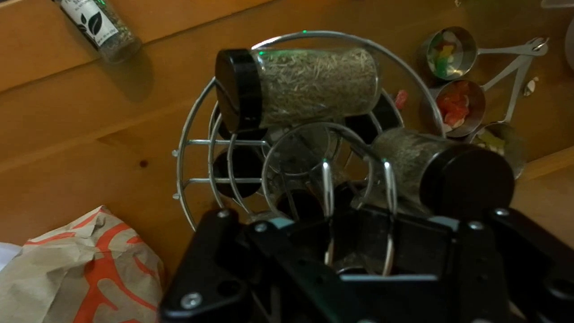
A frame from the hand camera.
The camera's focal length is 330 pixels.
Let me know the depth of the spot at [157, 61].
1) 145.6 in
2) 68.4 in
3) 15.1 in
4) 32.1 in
3) 15.1 in
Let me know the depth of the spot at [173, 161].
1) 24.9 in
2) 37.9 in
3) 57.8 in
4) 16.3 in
4) 16.3 in
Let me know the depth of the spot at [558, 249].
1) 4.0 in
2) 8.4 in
1) 4.0 in
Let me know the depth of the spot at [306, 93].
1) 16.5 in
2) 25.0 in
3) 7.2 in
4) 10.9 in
3) 7.2 in
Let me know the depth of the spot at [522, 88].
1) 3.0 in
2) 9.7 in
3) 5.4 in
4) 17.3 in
4) 17.3 in
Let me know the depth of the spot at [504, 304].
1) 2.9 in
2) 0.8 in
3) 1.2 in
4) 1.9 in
1) 2.9 in
